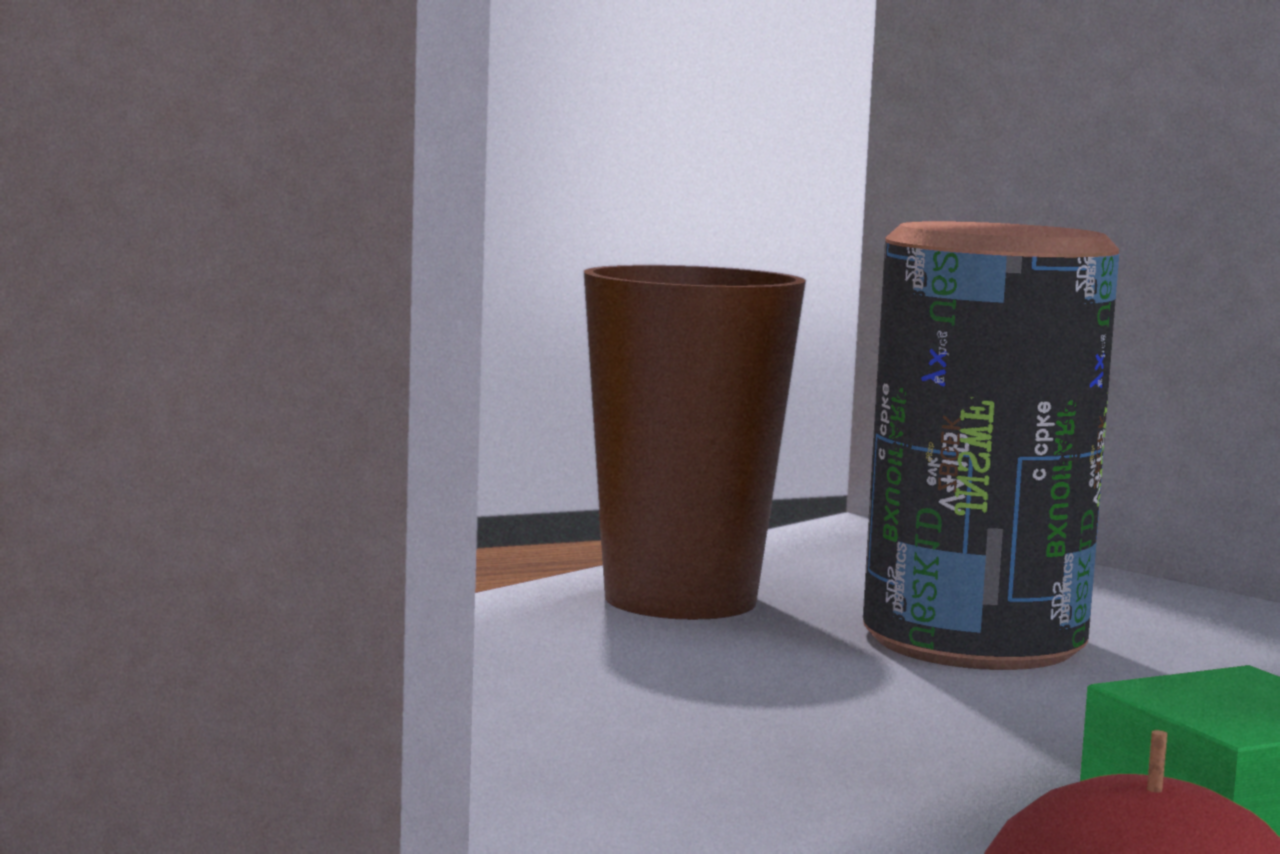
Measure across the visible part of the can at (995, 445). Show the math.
Actual size ≈ 6.4 cm
Opposite edges: (873, 438), (1103, 453)
Apparent size = √((1103 - 873)² + (453 - 438)²) = 230 px
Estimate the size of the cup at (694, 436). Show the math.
Actual size ≈ 11.6 cm
Opposite edges: (694, 266), (694, 619)
Apparent size = 619 - 266 = 353 px
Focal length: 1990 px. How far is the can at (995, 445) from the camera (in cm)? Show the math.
Depth = focal length × actual size / apparent size = 1990 × 6.4 / 230 = 55.4 cm
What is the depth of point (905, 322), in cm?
55.7
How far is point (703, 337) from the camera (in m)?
0.579
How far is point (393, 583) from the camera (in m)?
0.290
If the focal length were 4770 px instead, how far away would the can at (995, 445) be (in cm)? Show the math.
Depth = focal length × actual size / apparent size = 4770 × 6.4 / 230 = 132.7 cm
